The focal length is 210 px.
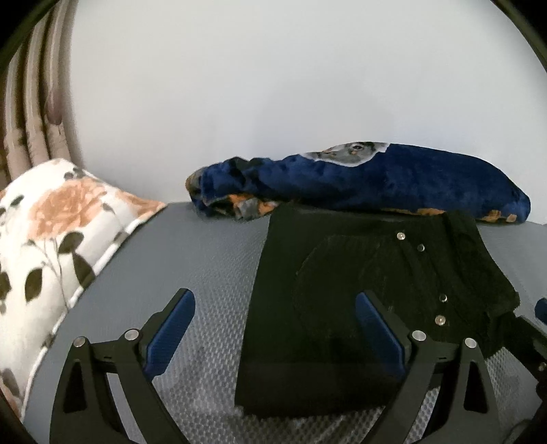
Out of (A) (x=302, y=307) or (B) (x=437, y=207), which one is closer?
(A) (x=302, y=307)

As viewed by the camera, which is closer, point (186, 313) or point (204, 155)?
point (186, 313)

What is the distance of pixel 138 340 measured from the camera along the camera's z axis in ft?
0.208

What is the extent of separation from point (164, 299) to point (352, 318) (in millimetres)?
196

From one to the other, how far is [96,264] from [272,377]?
30.2 cm

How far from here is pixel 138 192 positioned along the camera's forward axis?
1.639ft

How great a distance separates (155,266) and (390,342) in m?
0.278

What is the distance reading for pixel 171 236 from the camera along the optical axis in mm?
306

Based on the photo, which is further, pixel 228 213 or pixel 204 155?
pixel 204 155

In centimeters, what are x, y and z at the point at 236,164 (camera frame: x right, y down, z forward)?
(-6.4, -11.2, 33.1)

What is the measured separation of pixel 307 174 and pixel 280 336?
0.226 metres

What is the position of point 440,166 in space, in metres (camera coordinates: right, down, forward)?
(0.272, -0.107, 0.253)

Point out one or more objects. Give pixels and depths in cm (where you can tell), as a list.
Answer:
- rolled dark blue blanket (376, 177): 26.9 cm
- floral pillow (51, 245)

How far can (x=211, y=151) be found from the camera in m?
0.412

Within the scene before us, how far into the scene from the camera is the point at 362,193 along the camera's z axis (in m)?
0.285

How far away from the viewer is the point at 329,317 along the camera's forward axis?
15.0cm

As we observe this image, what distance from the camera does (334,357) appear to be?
124 mm

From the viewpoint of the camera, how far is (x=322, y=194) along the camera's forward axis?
30.4cm
